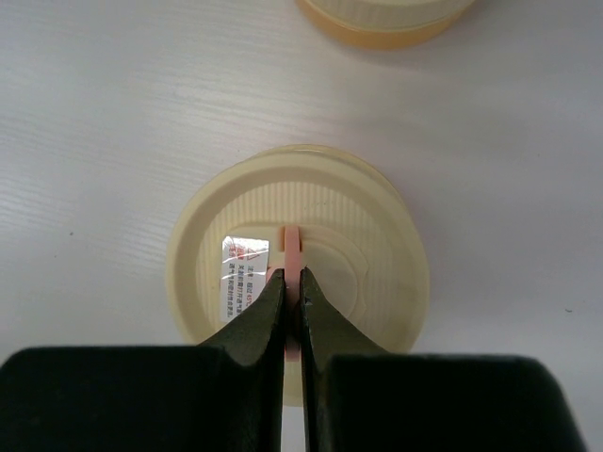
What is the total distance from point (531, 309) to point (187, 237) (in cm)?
20.2

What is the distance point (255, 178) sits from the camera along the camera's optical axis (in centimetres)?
14.9

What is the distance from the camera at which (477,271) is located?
21.9cm

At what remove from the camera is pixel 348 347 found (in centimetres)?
7.7

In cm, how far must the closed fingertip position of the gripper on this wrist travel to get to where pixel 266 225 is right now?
2.4

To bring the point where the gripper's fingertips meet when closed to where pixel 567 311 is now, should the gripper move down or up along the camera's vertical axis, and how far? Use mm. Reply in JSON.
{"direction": "down", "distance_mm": 29}

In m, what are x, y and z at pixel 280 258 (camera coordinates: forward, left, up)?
(0.152, 0.009, -0.012)

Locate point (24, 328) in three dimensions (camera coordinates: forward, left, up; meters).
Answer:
(0.259, 0.197, -0.070)

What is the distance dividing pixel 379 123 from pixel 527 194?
9.3cm

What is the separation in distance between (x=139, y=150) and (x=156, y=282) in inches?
3.34

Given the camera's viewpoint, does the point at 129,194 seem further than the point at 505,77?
Yes

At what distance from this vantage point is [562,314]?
0.218m

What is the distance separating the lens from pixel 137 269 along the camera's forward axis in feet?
0.792

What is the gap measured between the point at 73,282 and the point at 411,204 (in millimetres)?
227

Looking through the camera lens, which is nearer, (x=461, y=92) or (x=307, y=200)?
(x=307, y=200)

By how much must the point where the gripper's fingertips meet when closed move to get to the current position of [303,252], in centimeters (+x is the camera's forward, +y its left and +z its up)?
(0.1, -0.5, 1.1)

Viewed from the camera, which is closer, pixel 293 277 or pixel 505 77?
pixel 293 277

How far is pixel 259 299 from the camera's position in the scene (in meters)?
0.112

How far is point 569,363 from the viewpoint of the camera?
222mm

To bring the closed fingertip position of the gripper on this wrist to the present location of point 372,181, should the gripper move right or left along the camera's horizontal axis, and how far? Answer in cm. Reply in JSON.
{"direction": "right", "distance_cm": 3.1}

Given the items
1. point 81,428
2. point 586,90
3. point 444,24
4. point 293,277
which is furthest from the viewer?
point 586,90

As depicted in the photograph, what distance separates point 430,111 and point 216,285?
0.149 metres

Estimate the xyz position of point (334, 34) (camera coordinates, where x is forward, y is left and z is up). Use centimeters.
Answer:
(19.1, -1.7, 10.2)

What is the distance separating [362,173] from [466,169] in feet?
0.320

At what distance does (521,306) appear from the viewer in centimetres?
21.9

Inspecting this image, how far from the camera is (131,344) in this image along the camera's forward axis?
252 mm

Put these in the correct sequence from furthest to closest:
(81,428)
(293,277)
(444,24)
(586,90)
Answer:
(586,90) > (444,24) > (293,277) > (81,428)
